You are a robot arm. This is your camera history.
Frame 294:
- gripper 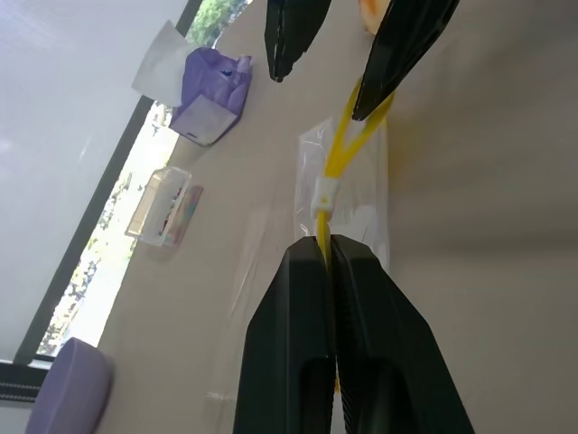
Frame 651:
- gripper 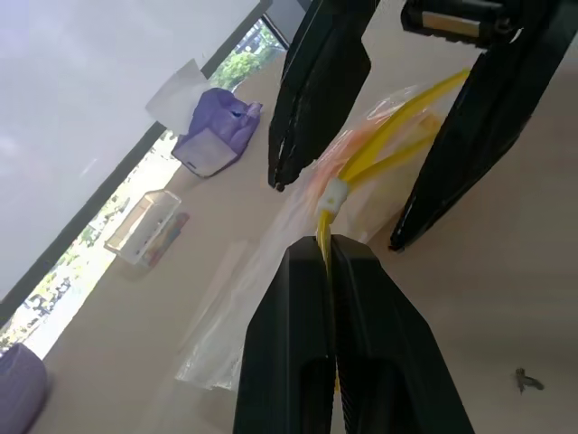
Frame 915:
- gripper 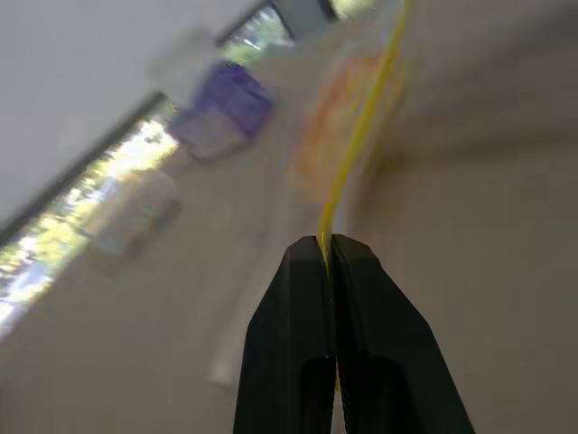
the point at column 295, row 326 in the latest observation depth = 6 cm.
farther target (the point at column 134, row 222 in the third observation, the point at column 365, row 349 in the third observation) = The point at column 134, row 222 in the third observation.
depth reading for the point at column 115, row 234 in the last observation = 38 cm.
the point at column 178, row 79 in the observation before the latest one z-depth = 44 cm.
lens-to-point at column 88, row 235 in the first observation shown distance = 77 cm.
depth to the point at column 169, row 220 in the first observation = 42 cm.
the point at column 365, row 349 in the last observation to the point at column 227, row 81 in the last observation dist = 38 cm.
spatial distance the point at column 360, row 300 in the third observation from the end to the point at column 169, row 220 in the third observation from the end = 38 cm.
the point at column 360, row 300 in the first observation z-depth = 7 cm.
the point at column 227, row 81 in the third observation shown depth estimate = 39 cm.
